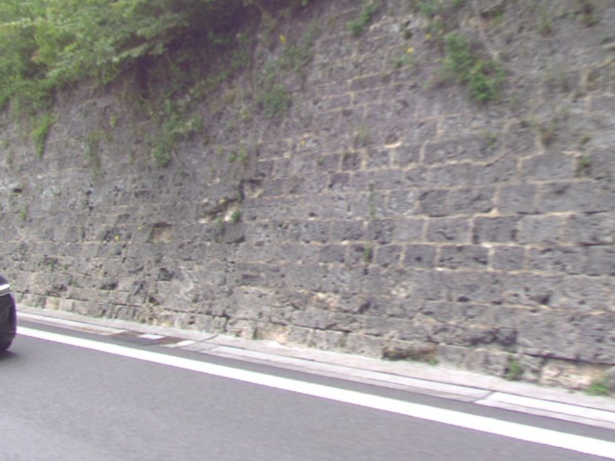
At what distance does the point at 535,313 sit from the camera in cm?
623

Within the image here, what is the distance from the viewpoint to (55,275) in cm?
1344

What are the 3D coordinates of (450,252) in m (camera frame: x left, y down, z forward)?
(-1.47, 0.22, 7.05)

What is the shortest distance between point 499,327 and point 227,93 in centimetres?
609

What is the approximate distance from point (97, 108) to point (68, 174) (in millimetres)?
1402

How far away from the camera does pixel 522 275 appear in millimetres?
6421

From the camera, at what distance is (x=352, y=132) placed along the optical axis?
28.1 ft

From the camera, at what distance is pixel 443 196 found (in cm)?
732

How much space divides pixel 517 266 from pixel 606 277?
88 centimetres

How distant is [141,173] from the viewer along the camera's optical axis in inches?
475

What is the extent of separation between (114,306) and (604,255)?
812 centimetres

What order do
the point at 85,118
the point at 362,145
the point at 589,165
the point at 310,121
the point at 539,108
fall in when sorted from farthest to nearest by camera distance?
the point at 85,118, the point at 310,121, the point at 362,145, the point at 539,108, the point at 589,165

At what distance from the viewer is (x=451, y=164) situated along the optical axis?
732cm

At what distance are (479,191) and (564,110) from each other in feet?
3.74

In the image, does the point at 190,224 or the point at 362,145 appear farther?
the point at 190,224

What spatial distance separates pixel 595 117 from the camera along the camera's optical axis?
6273 mm

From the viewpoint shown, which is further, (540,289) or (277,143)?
(277,143)

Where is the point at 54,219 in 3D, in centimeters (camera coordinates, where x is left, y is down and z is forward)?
(485, -22, 1408)

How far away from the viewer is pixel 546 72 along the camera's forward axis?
6.70 m

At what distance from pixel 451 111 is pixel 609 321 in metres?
2.85

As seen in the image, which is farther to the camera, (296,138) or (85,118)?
(85,118)

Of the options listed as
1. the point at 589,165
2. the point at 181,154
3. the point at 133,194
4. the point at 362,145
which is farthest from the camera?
the point at 133,194

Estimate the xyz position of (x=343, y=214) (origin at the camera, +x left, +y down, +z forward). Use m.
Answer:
(-0.45, -0.18, 8.29)
